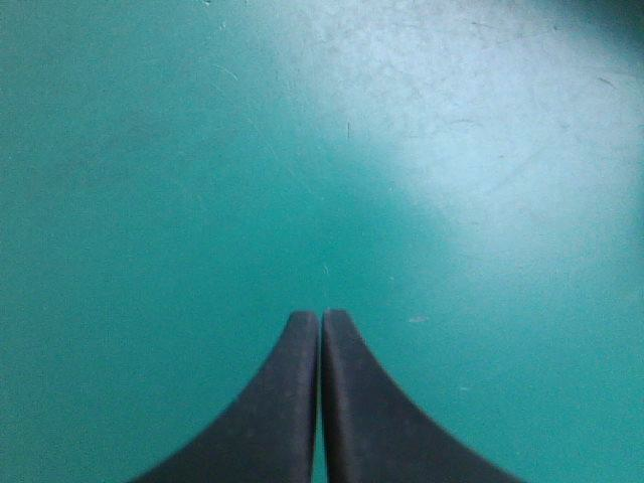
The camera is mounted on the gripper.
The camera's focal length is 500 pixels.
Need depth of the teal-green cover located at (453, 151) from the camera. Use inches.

The teal-green cover located at (453, 151) has a depth from the camera of 9.0 in.

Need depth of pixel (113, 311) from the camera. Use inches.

Pixel (113, 311) has a depth from the camera of 10.3 in.

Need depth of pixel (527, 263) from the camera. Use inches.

Pixel (527, 263) has a depth from the camera of 9.1 in.

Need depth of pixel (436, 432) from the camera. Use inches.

Pixel (436, 432) has a depth from the camera of 2.8 in.

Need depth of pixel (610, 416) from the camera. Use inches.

Pixel (610, 416) has a depth from the camera of 9.2 in.

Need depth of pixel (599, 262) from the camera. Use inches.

Pixel (599, 262) has a depth from the camera of 8.9 in.

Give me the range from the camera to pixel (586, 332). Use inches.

Pixel (586, 332) lies at roughly 9.1 in from the camera.

